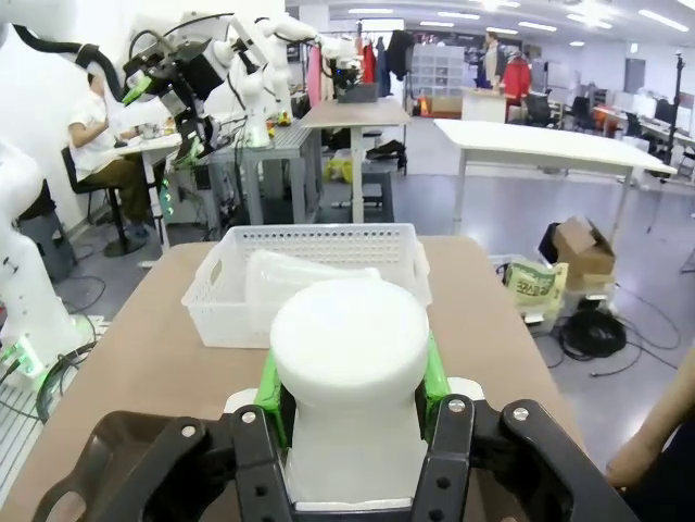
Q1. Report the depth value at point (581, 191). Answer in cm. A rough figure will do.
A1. 348 centimetres.

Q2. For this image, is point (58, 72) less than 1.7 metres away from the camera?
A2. No.

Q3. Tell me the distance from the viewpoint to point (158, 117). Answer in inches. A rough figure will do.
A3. 81 inches.

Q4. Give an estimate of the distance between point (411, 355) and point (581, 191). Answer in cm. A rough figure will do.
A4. 419 centimetres.

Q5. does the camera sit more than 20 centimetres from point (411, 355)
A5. No.

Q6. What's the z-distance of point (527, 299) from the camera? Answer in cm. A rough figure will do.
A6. 163 centimetres.

